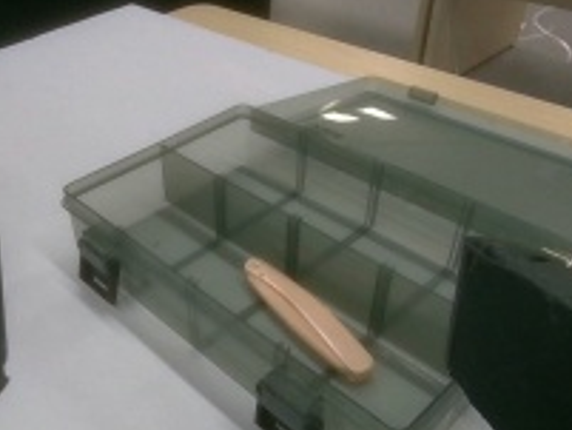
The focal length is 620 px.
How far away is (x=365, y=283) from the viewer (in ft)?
0.892

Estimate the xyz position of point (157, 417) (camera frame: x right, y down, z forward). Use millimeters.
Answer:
(-51, 81, 241)

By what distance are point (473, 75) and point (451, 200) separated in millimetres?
1880

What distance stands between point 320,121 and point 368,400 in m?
0.212

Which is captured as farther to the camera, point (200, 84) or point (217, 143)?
point (200, 84)

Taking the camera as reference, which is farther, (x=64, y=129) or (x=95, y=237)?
(x=64, y=129)

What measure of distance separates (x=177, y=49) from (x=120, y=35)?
0.223ft

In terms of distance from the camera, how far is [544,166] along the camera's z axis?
15.44 inches

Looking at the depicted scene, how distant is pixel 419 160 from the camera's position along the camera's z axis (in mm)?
395

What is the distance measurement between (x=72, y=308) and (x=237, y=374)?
9.2 centimetres

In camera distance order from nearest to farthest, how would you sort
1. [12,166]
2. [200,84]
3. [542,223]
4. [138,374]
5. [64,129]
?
[138,374]
[542,223]
[12,166]
[64,129]
[200,84]

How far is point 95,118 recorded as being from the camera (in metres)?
0.441

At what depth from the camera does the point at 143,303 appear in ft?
0.928

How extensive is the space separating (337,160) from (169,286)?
0.427 ft

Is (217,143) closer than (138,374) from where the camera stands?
No

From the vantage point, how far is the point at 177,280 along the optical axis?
0.249 metres

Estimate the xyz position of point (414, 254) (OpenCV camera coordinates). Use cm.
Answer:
(6.2, 2.0, 33.0)

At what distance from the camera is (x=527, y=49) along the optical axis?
2.220 metres

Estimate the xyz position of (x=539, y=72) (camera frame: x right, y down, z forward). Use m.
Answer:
(0.759, -0.437, 2.079)

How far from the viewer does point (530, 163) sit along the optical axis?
39.6cm

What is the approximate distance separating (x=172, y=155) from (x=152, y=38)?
272 millimetres

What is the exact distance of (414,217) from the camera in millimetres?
326

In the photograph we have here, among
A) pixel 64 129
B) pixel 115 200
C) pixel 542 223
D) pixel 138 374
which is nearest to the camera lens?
pixel 138 374
